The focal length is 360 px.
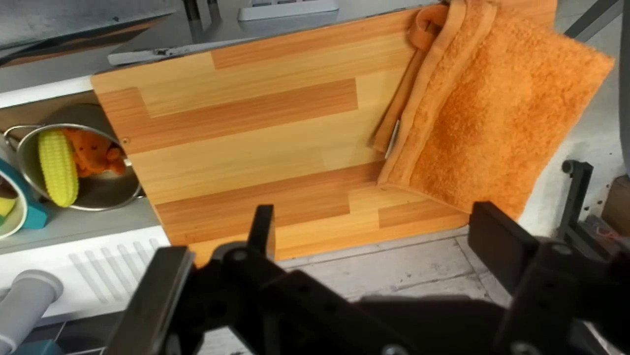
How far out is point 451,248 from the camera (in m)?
0.39

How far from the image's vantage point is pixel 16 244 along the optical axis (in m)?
0.40

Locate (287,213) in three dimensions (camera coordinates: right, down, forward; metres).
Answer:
(-0.029, 0.038, 0.387)

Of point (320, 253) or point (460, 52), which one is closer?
point (460, 52)

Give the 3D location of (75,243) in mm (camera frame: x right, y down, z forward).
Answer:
(-261, 72, 394)

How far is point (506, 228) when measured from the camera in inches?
5.13

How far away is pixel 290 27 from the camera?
1.028 feet

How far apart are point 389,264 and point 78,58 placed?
408 millimetres

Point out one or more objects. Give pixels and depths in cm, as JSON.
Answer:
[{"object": "orange towel", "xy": [497, 113], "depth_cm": 32.3}]

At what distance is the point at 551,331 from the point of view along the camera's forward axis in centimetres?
7.3

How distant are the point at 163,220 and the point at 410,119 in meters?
0.27

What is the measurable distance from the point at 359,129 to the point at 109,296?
0.36 metres

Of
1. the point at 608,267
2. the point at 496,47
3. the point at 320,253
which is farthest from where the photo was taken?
the point at 320,253

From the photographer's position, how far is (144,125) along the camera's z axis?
0.32 meters

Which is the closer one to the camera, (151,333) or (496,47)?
(151,333)

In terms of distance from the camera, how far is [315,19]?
1.080ft

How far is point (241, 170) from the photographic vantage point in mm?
355

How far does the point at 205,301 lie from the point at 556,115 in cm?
34.9
